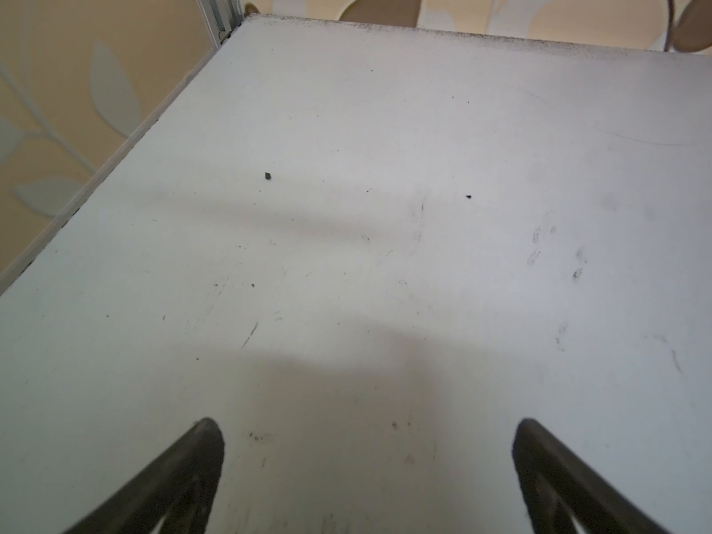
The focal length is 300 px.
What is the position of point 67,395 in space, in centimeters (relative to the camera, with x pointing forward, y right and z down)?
(14.7, -13.6, 5.7)

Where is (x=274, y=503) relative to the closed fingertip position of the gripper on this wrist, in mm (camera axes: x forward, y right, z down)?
(27, -36, 38)

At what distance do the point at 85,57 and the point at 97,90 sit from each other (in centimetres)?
2.3

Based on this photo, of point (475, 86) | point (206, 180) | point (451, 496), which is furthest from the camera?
point (475, 86)

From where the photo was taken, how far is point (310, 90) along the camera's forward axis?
0.273 m

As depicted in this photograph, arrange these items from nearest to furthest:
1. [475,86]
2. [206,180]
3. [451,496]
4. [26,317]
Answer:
[451,496] < [26,317] < [206,180] < [475,86]

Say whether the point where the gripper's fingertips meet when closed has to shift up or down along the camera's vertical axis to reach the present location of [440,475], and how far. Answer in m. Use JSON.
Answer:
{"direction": "down", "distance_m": 0.030}

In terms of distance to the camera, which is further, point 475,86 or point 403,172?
point 475,86

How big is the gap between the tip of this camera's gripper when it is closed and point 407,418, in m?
0.046

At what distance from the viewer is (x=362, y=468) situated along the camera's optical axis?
12.5 centimetres

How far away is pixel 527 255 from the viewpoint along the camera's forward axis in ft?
0.571

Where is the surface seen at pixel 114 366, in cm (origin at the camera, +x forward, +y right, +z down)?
(15.3, -11.9, 4.6)

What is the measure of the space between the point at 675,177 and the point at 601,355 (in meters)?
0.155

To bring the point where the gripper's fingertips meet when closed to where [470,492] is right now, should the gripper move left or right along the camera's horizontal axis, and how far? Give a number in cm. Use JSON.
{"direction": "right", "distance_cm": 4.3}

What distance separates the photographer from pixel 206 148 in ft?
0.776

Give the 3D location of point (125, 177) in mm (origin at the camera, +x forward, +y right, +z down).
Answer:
(223, -167, -60)

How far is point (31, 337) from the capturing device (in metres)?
0.163

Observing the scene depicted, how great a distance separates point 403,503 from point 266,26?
43.2cm

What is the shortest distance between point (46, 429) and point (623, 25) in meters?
0.555

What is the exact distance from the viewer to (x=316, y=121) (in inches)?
9.80

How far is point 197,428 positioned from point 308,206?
14.0cm

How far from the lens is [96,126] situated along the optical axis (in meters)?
0.277

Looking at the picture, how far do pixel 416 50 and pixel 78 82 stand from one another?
1.006 ft

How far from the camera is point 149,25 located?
312 mm

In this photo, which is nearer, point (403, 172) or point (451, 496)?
point (451, 496)

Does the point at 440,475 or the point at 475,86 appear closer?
the point at 440,475

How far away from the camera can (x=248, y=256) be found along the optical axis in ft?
0.600
